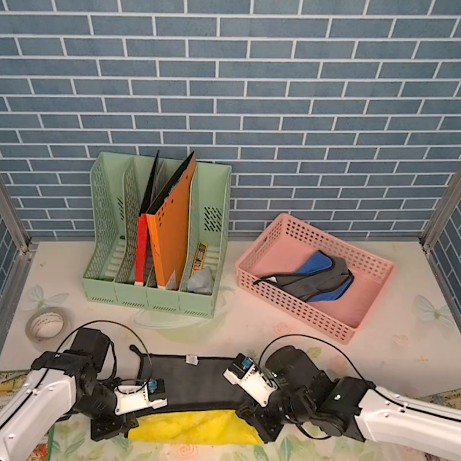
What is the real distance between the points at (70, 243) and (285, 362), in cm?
80.5
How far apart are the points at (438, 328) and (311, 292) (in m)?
0.333
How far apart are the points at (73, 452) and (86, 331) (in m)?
0.298
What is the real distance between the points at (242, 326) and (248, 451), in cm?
30.1
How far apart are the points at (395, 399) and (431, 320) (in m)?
0.594
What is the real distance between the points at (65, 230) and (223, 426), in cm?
74.5
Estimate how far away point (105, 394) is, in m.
0.728
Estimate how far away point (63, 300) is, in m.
1.099
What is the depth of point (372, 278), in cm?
112.7
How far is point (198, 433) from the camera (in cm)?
83.3
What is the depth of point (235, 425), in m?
0.835
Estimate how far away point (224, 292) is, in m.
1.122
